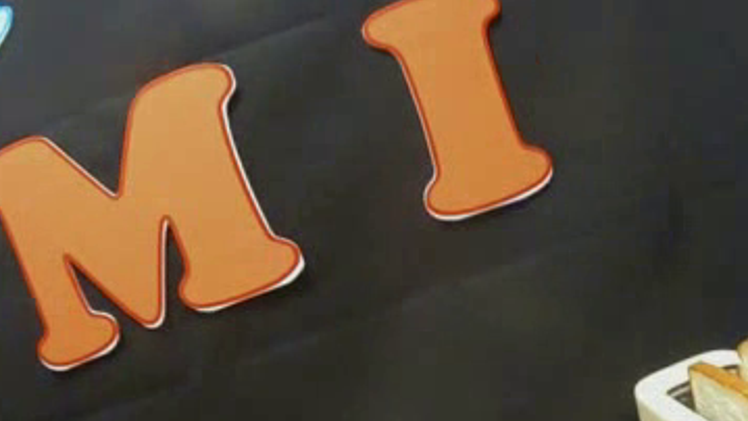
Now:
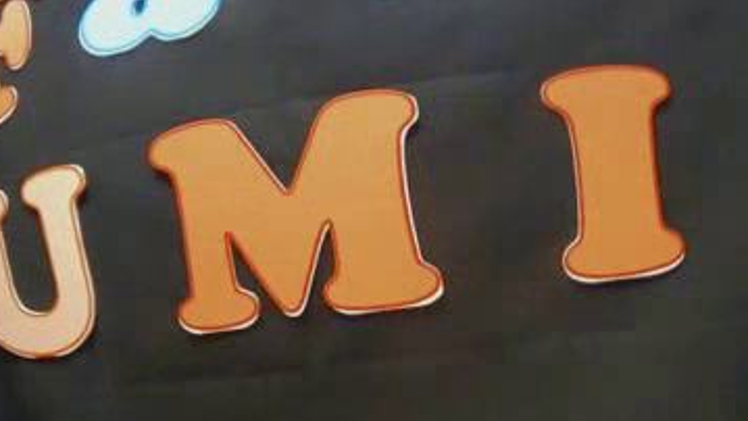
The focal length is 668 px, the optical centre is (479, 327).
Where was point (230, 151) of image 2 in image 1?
[49, 168]
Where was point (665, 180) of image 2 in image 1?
[514, 97]
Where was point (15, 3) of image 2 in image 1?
out of view
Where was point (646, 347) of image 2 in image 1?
[531, 280]
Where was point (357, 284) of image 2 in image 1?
[211, 276]
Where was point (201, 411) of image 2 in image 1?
out of view
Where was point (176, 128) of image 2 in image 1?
out of view
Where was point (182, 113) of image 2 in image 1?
out of view
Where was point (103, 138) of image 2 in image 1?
out of view
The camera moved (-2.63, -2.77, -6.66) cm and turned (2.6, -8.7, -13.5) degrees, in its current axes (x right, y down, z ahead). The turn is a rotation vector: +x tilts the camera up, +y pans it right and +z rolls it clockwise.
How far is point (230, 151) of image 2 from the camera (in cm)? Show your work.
In image 1: (49, 168)
Lens distortion: too large to triangulate
Depth by eye ≈ 78.5 cm
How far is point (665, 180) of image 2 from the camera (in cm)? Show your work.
In image 1: (514, 97)
Lens distortion: too large to triangulate
Depth by eye ≈ 80.6 cm
